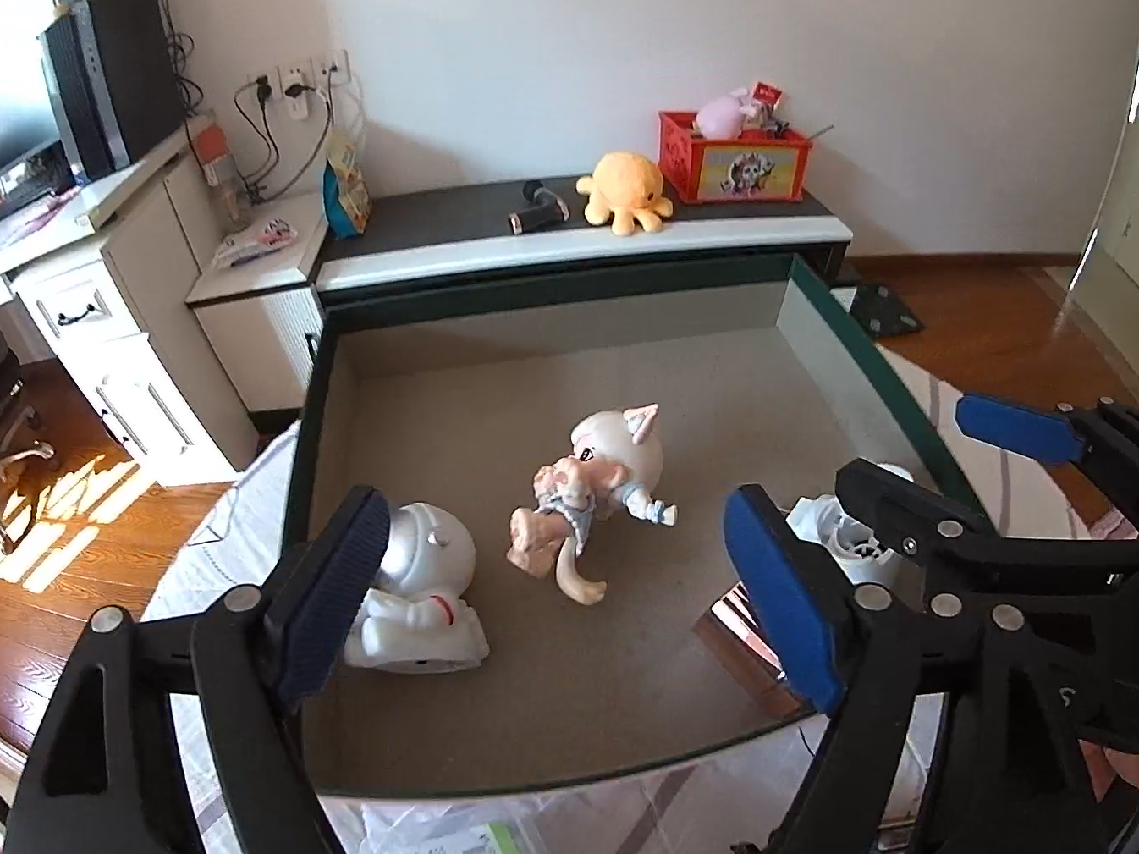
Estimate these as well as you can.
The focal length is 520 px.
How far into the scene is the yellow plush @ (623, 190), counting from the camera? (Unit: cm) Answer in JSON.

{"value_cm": 99.9}

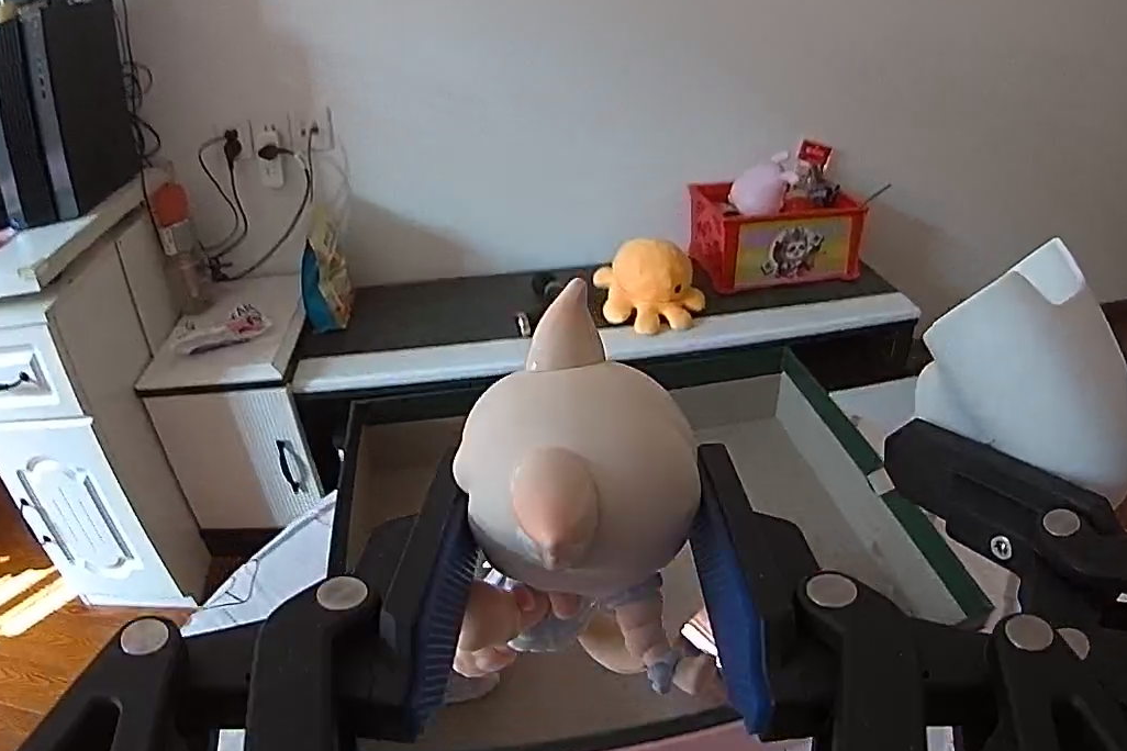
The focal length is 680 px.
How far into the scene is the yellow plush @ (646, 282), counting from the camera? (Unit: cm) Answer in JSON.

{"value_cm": 118.0}

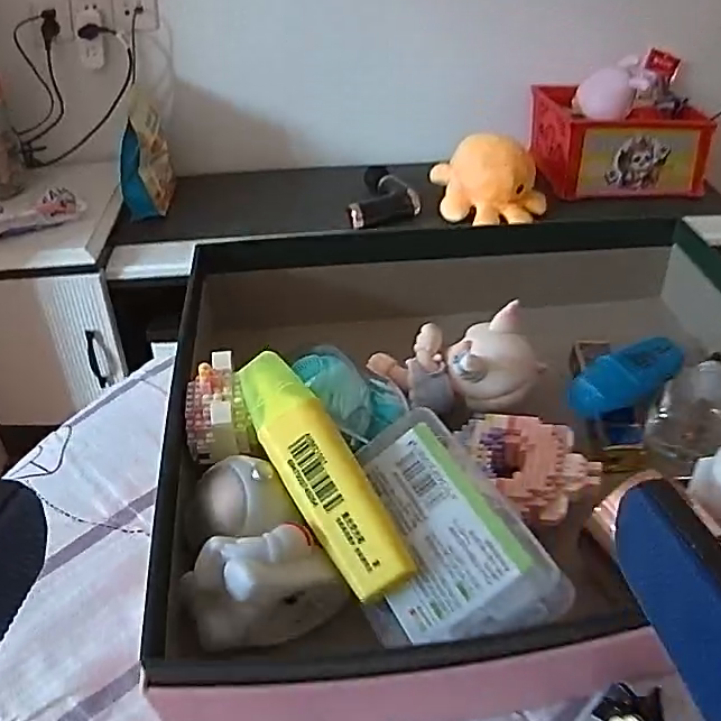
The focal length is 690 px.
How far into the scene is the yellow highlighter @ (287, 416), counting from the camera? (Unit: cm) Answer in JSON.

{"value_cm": 23.8}

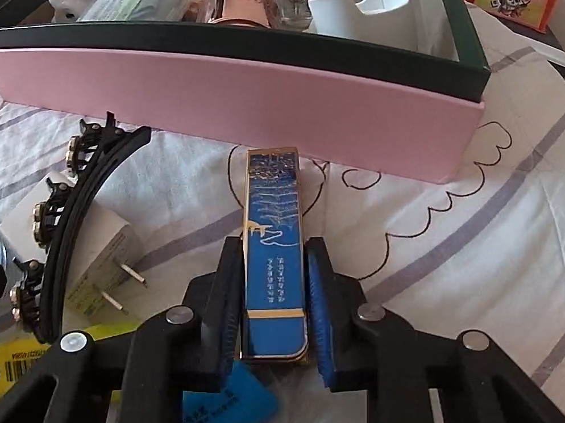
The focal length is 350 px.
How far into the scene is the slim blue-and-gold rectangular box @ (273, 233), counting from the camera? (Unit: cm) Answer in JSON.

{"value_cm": 11.1}

